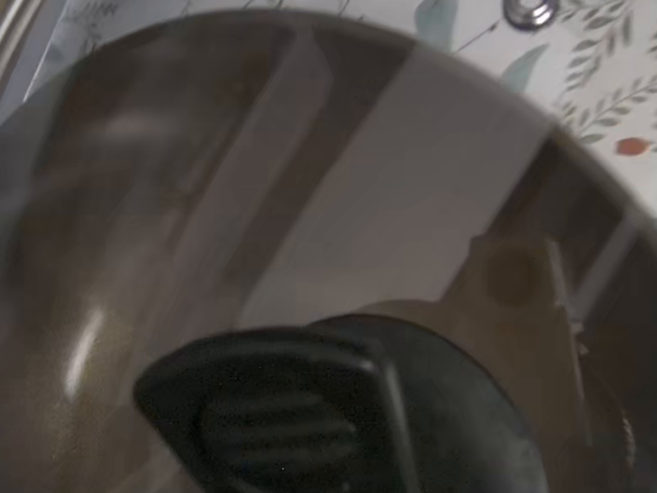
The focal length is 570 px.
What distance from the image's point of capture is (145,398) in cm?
7.7

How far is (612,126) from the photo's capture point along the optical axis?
20.9 cm

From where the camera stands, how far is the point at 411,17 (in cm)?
24.2

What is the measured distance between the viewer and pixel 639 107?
20.5 cm

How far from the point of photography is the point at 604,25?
212mm

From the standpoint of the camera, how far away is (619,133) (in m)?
0.208

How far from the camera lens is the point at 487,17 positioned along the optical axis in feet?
0.753

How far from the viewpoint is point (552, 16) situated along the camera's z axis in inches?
8.64

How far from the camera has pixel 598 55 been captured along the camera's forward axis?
0.696ft
